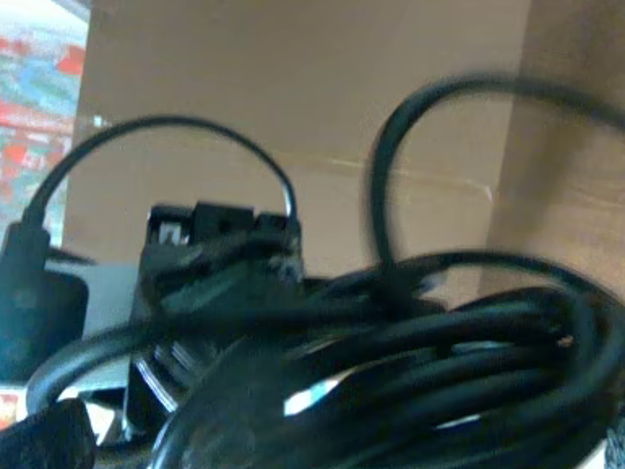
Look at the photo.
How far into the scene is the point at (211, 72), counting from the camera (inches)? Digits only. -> 37
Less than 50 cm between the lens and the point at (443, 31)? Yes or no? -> no
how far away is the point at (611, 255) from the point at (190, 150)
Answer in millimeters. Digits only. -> 687
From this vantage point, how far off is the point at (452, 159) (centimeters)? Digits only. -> 93
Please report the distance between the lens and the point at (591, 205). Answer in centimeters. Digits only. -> 60
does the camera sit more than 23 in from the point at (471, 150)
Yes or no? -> yes
